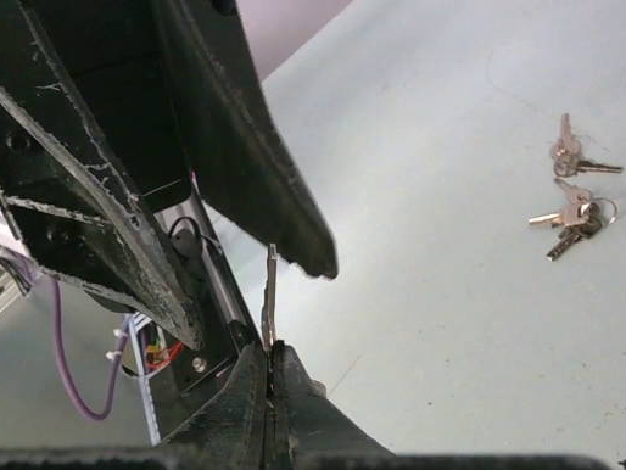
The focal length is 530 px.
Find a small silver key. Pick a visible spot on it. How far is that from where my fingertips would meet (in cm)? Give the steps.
Where the fingertips would meet: pixel (271, 354), depth ≈ 14.9 cm
Small silver key: pixel (575, 234), depth ≈ 36.2 cm
Ahead = object depth - fingertip depth = 36.2 - 14.9 = 21.3 cm
Right of the fingertips ≈ 21.0 cm
Down from the fingertips ≈ -5.9 cm
Distance = sqrt(ahead^2 + right^2 + down^2) = sqrt(21.3^2 + 21.0^2 + (-5.9)^2) = 30.5 cm
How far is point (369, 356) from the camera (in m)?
0.417
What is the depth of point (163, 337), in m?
0.553
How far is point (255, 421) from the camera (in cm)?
9.0
